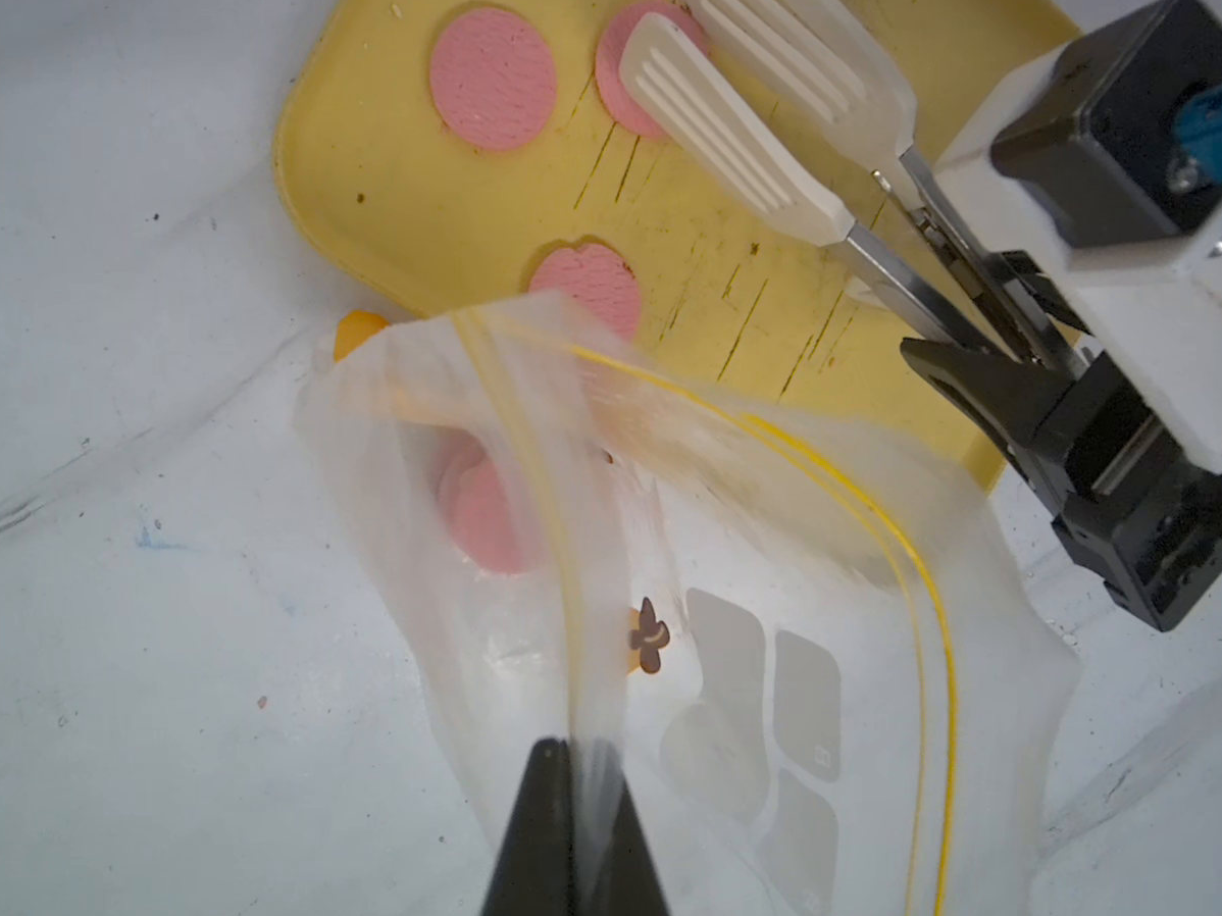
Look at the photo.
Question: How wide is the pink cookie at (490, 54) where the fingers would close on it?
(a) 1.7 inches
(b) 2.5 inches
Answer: a

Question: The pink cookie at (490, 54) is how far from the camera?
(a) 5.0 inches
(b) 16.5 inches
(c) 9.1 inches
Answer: c

